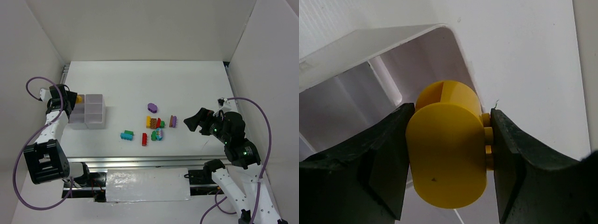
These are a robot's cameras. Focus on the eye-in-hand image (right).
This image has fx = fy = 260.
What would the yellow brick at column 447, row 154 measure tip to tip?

2.6 inches

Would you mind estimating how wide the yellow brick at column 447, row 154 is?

1.5 inches

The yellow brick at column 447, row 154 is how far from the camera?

4.7 inches

